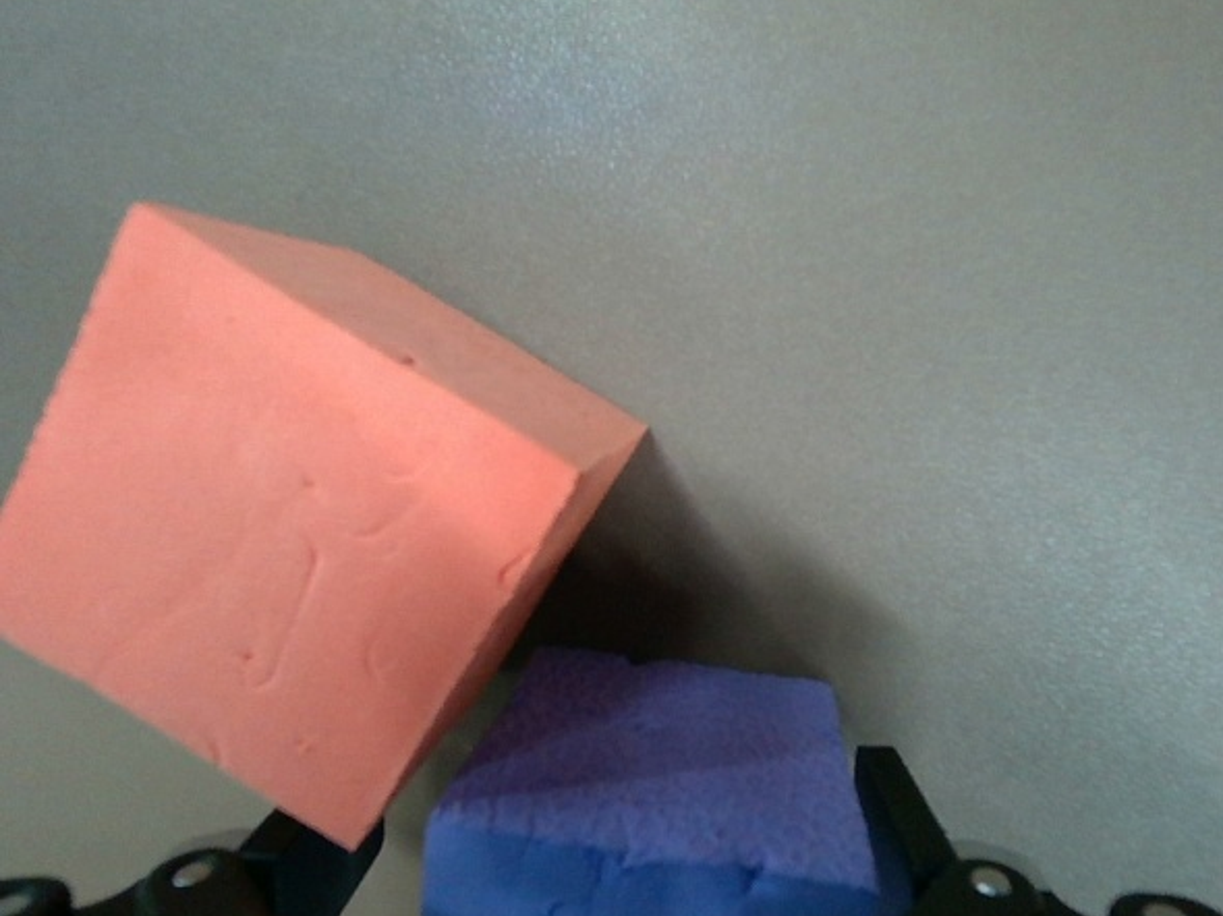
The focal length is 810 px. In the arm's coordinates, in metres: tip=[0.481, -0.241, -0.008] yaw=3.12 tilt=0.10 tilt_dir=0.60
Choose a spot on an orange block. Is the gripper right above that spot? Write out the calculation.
Orange block: pixel (301, 496)
Where the gripper would land: (619, 787)
Error right in the image ≈ -0.028 m
Error up in the image ≈ 0.070 m
Image right, in the arm's axes = (cos(yaw), sin(yaw)) = (cos(3.12), sin(3.12)) = (-1.000, 0.022)
Image up, in the arm's axes = (-sin(yaw), cos(yaw)) = (-0.022, -1.000)
Move = error right * image right + error up * image up = -0.028 * (-1.000, 0.022) + 0.070 * (-0.022, -1.000) = (0.026, -0.071) m
Target = tip + move = (0.481, -0.241) + (0.026, -0.071) = (0.507, -0.312) m
Distance to move = sqrt(0.026^2 + (-0.071)^2) = 0.076 m
Lined up (within 0.02 m)? 0.076 >= 0.02, so no
